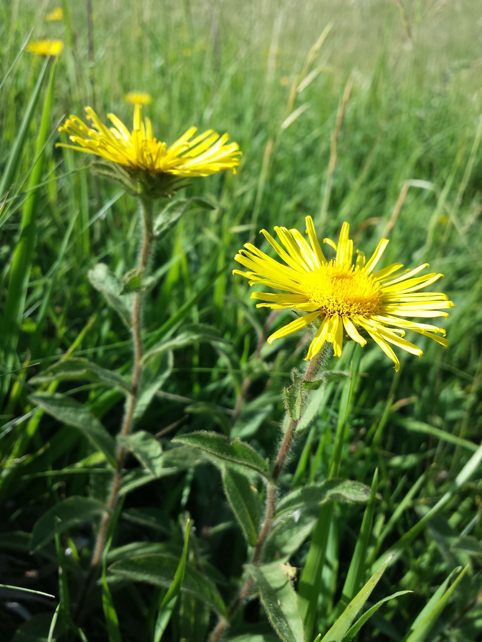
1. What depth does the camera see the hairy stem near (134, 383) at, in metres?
0.16 m
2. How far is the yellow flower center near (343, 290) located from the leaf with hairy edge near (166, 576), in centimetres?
7 cm
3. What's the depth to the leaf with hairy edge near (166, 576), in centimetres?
14 cm
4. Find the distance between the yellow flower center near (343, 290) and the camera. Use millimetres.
133 mm
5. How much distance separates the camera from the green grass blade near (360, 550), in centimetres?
13 cm
